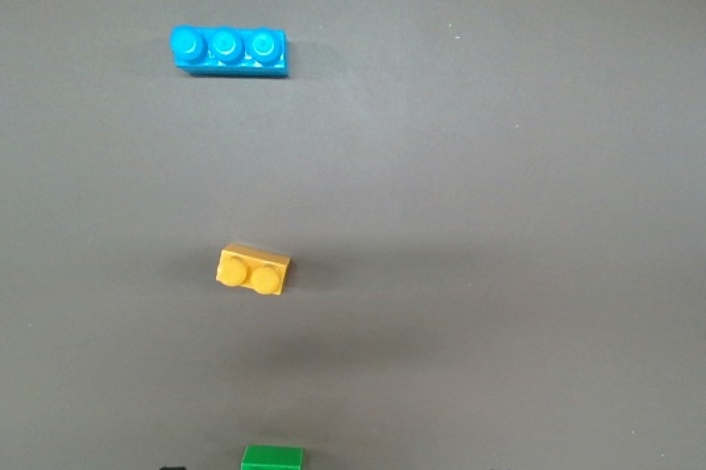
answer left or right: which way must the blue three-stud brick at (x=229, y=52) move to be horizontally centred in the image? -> right
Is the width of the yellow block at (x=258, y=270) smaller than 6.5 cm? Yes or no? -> yes
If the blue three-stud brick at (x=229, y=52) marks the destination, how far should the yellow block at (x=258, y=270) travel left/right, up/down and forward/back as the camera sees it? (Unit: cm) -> left: 1.6 cm / up: 18.5 cm / back: 4.0 cm
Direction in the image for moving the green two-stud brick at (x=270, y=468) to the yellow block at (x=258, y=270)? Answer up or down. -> up
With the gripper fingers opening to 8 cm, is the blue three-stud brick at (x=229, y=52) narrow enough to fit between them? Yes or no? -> yes
